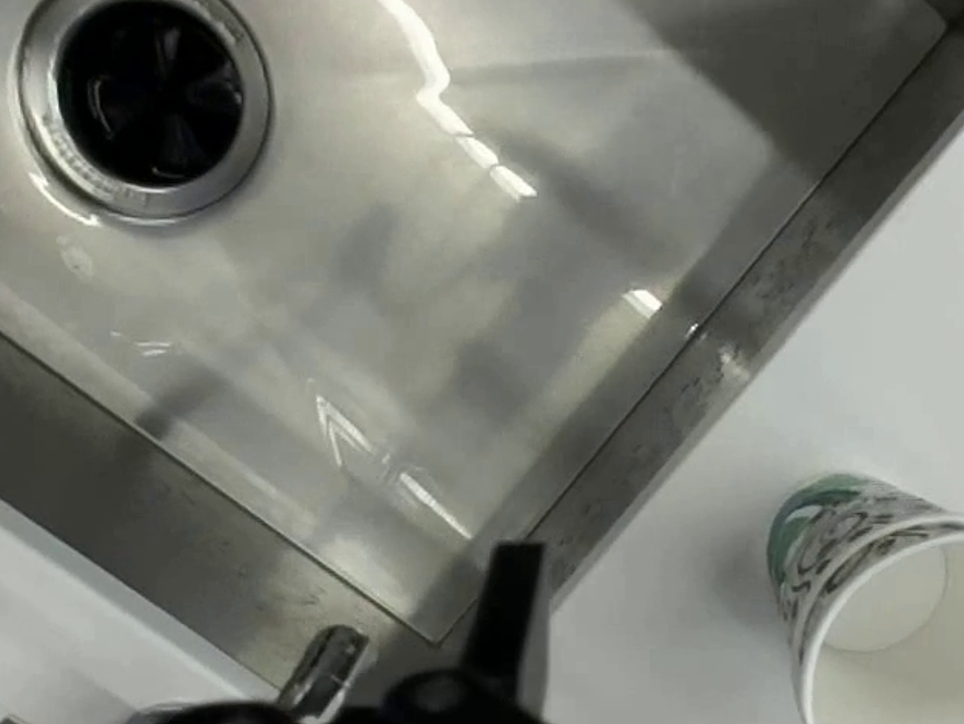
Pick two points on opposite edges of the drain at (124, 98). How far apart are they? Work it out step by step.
Real size ≈ 11.6 cm
Opposite edges: (29, 130), (259, 54)
Size in pixels = √((259 − 29)² + (130 − 54)²) = 242 px
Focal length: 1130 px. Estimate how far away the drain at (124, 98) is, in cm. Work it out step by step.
Distance from the camera = focal length × real size / size in pixels = 1130 × 11.6 / 242 = 54.2 cm
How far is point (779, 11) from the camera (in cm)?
55.5
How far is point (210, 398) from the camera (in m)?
0.582
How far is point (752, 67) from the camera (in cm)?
56.1
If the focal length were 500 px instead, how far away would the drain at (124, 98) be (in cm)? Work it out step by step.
Distance from the camera = focal length × real size / size in pixels = 500 × 11.6 / 242 = 24.0 cm
